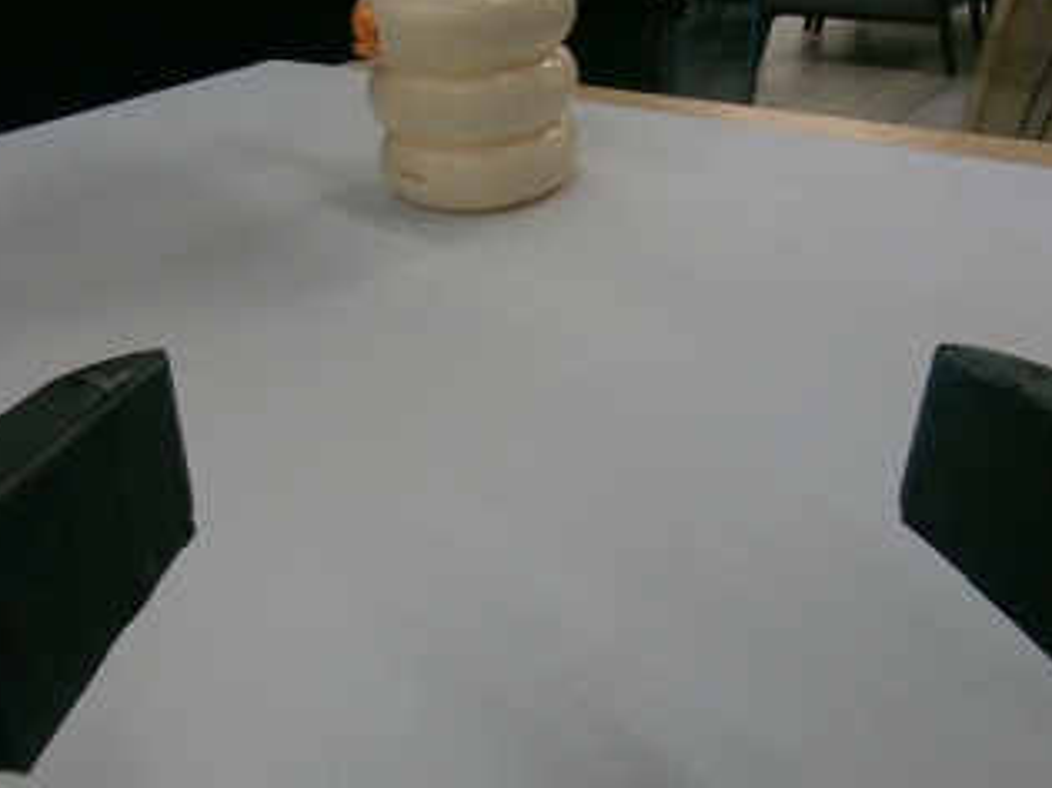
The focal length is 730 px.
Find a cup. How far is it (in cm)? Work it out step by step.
Position in the image: (482, 101)
Edges: (372, 100), (572, 100)
Span in pixels = 572 − 372 = 200 px
Actual span ≈ 9.4 cm
Distance from the camera = focal length × actual span ÷ span in pixels = 730 × 9.4 ÷ 200 = 34.3 cm
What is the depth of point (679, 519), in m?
0.184
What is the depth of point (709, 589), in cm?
16.6
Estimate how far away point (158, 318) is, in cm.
29.8
